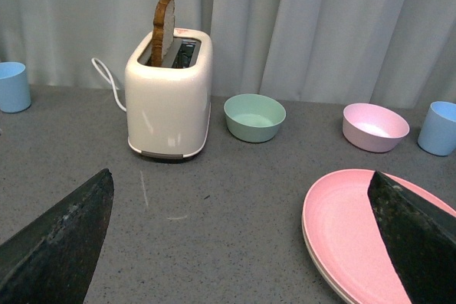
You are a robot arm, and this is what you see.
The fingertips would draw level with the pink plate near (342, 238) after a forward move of 7.5 inches.
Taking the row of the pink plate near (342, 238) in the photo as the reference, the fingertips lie above it.
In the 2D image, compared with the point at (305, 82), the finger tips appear lower.
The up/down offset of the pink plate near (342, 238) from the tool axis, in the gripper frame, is 10.3 inches down.
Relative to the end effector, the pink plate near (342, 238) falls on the right.
